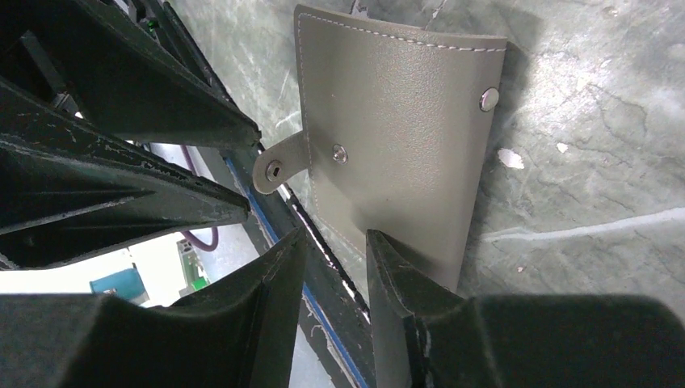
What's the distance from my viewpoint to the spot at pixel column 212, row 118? 15.7 cm, roughly.
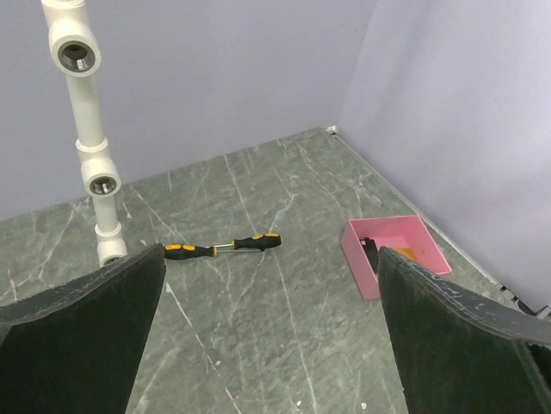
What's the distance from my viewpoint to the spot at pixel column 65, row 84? 63.3 cm, roughly.
